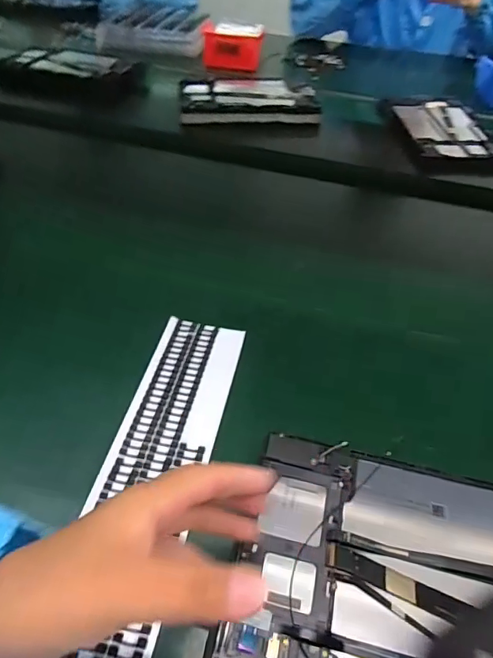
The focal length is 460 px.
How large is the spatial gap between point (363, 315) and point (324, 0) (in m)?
0.74

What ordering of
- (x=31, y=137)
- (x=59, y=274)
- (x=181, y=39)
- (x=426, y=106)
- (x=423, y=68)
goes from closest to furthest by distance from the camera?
(x=31, y=137) → (x=59, y=274) → (x=426, y=106) → (x=181, y=39) → (x=423, y=68)

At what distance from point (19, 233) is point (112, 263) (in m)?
0.17

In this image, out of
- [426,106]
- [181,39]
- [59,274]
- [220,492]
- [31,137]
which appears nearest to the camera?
[220,492]

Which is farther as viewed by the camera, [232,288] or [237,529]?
[232,288]

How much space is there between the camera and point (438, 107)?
2.772 feet

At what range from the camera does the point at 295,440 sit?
0.34 m

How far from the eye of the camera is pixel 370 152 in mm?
1185

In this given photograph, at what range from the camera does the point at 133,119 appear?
93.3 centimetres

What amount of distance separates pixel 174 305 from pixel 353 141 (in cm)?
66.3

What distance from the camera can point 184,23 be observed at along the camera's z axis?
3.416 ft

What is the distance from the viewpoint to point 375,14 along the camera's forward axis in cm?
111.8

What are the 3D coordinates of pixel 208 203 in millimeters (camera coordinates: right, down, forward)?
(-74, -246, 906)

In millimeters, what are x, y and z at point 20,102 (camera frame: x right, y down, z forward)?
(-436, -436, 889)

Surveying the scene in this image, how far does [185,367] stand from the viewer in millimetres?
405

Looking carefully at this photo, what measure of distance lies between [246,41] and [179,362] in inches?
31.67

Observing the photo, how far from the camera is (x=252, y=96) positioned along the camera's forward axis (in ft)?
2.73

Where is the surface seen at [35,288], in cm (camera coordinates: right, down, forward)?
(-33.4, -6.4, 72.8)

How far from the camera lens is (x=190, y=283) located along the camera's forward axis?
0.91 metres

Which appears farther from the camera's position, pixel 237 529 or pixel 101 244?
pixel 101 244

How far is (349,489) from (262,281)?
0.66 meters

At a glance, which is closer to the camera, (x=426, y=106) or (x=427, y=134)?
(x=427, y=134)

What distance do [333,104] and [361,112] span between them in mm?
72
